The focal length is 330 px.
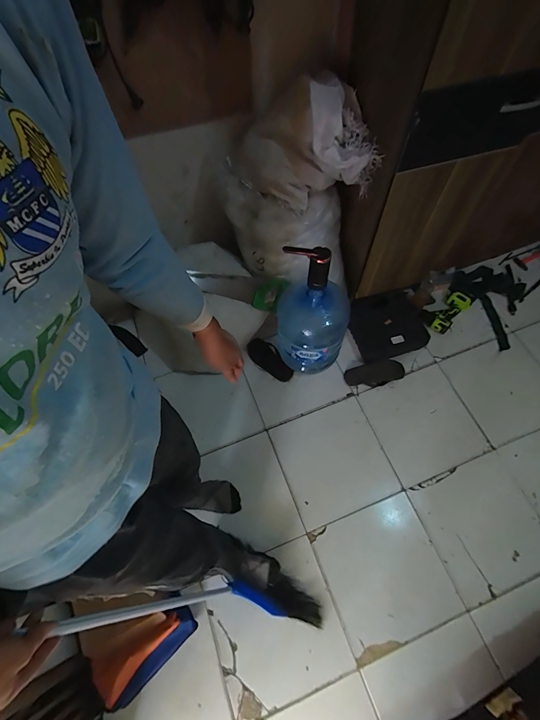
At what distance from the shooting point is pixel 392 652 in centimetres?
104.5

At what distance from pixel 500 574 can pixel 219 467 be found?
1022mm

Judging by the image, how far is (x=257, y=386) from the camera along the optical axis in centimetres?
141.5

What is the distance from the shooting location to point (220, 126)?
99.0 centimetres

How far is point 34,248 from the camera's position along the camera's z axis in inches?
7.19

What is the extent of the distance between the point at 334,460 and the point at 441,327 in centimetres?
77.9

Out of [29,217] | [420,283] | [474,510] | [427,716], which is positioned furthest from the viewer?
[420,283]

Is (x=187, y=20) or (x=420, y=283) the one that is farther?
(x=420, y=283)

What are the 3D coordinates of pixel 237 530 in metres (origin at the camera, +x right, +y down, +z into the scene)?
(-0.113, 0.598, 1.174)

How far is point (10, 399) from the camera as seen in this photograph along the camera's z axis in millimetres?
212

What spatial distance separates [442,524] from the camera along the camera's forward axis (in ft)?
3.889

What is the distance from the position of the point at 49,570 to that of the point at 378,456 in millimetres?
1129

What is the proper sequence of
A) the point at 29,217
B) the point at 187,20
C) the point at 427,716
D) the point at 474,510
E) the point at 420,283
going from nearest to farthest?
the point at 29,217
the point at 187,20
the point at 427,716
the point at 474,510
the point at 420,283

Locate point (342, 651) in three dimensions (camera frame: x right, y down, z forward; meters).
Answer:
(0.223, 0.898, 1.031)

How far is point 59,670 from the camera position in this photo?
922 mm

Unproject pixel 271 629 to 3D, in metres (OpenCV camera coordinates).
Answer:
(0.006, 0.865, 1.071)

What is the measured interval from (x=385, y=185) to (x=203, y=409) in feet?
3.363

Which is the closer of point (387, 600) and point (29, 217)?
point (29, 217)

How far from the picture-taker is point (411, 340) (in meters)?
1.451

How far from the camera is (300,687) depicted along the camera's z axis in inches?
39.50

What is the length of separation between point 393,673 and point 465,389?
102.3 cm

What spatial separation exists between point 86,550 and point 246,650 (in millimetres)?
912

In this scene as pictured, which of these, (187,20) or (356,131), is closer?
(187,20)
